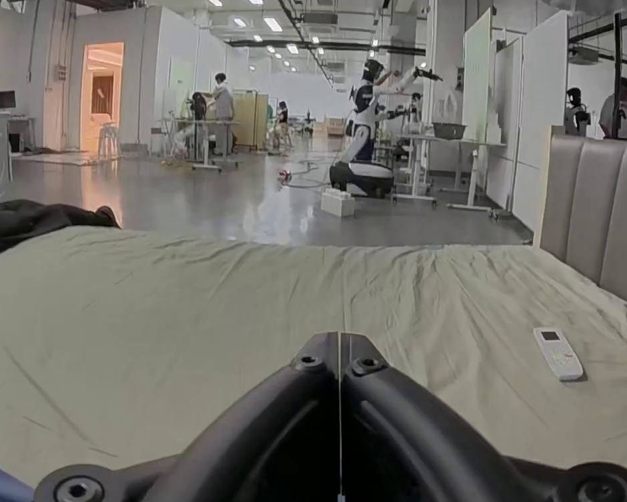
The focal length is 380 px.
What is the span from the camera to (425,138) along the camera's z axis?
3.73 metres

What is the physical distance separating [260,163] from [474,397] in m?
6.25

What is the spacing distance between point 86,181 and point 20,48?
434.4 cm

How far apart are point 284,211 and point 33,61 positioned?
257.62 inches

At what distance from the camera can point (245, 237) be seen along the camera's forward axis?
9.231ft

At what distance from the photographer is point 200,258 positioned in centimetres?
93.2

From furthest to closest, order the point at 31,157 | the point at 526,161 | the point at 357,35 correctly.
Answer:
the point at 357,35, the point at 31,157, the point at 526,161

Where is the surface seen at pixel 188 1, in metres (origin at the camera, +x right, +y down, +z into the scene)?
(-2.824, -5.190, 6.629)

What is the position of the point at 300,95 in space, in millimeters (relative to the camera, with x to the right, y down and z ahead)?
(-296, -3070, 7083)

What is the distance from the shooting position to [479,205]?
12.571 feet

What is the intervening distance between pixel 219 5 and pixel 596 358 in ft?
28.24

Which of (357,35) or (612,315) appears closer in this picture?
(612,315)

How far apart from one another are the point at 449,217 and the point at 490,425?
3256 millimetres

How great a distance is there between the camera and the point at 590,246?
2.495 ft

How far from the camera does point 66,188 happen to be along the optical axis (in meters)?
4.00

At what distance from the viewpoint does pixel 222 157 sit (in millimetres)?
6385

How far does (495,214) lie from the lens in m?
3.42

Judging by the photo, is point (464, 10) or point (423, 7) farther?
point (423, 7)

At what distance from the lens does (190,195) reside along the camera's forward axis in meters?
3.99

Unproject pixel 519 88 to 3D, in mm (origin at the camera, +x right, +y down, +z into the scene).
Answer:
(1926, -1453, 2932)

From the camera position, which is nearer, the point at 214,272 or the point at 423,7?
the point at 214,272

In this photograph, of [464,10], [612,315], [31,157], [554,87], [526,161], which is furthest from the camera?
[31,157]

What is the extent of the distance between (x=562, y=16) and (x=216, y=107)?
18.902ft
